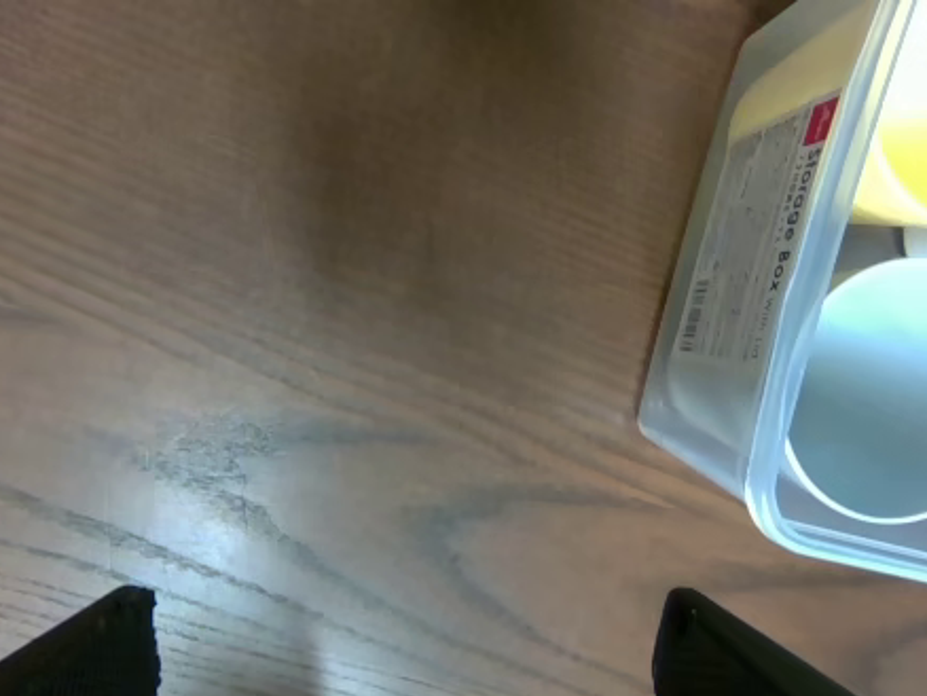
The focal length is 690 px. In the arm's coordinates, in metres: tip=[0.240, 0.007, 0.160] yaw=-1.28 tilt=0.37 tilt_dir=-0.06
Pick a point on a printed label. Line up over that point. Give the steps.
Printed label: at (756, 221)
Spot straight below the gripper: (336, 420)
Offset right in the picture ≈ 0.123 m
Offset up in the picture ≈ 0.071 m
Picture right, in the arm's axes = (cos(yaw), sin(yaw)) = (cos(-1.28), sin(-1.28)) = (0.287, -0.958)
Picture up, in the arm's axes = (-sin(yaw), cos(yaw)) = (0.958, 0.287)
Move = offset right · picture right + offset up · picture up = 0.123 · (0.287, -0.958) + 0.071 · (0.958, 0.287) = (0.103, -0.097) m
Goal = tip + move = (0.240, 0.007) + (0.103, -0.097) = (0.343, -0.090) m
Length of the move = √(0.103² + (-0.097)²) = 0.141 m
Lined up before the move (within 0.02 m)? 0.141 ≥ 0.02, so no
